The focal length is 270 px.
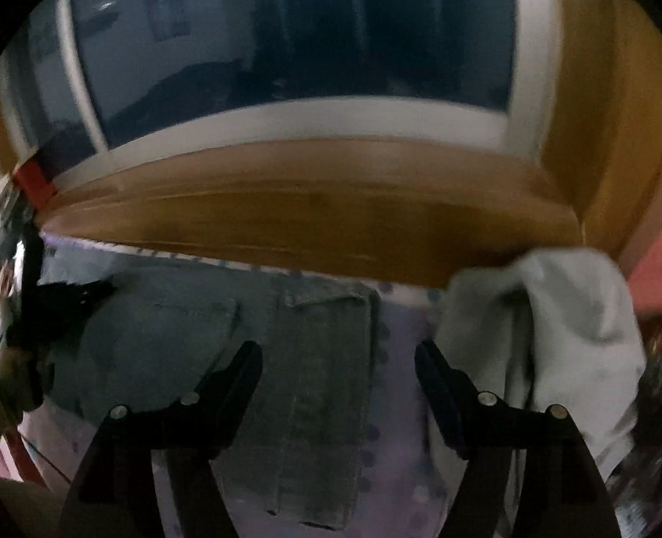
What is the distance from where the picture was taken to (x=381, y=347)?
0.630ft

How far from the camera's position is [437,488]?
0.398 feet

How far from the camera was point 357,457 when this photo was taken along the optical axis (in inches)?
5.63

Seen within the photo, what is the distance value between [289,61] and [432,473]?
38.0 centimetres

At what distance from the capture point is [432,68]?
0.194 metres

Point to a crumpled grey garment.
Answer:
(550,330)

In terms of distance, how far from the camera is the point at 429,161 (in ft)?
0.734

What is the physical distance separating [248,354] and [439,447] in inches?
5.29

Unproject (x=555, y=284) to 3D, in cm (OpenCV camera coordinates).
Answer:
(13.9, 0.9, 12.4)

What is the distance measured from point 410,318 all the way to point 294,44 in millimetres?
288

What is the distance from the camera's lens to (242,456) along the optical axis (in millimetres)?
141

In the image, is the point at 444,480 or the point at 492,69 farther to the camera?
the point at 492,69

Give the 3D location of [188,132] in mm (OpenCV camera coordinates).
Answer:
(-198, -190, 301)

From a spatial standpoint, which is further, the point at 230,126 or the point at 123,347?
the point at 230,126

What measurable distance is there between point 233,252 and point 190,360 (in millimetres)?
128

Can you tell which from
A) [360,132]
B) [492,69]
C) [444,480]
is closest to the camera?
[444,480]

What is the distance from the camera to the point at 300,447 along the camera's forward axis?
145mm

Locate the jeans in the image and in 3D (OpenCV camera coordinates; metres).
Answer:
[326,374], at (-0.003, 0.070, 0.170)

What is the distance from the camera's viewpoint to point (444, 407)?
0.073m
